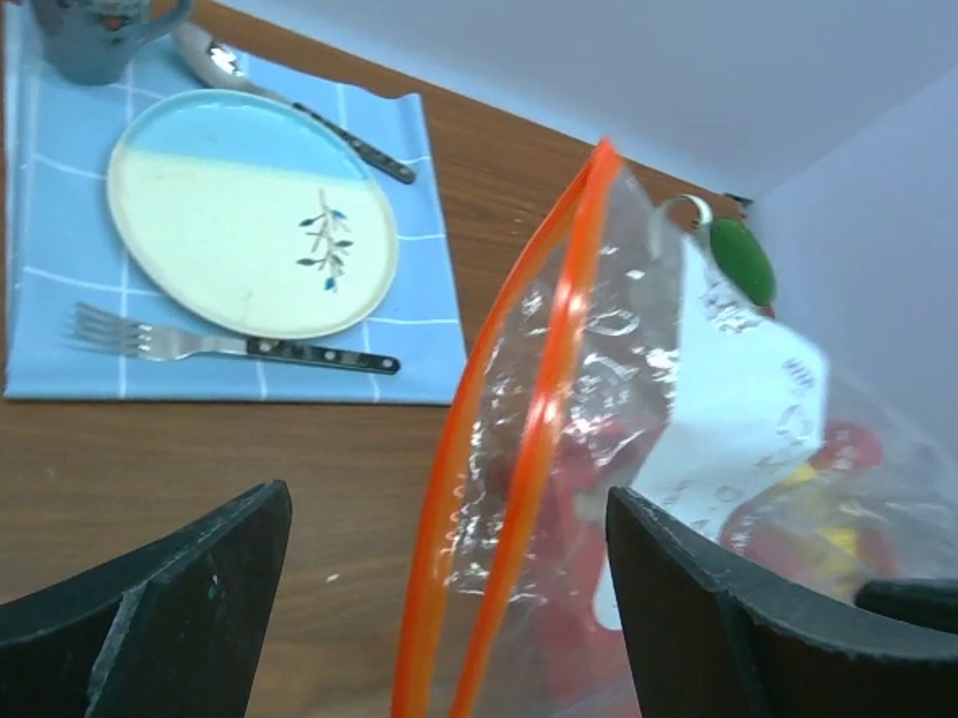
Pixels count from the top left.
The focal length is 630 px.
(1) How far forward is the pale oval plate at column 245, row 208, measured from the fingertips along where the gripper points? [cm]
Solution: 33 centimeters
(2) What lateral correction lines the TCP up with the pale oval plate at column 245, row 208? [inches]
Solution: left: 6 inches
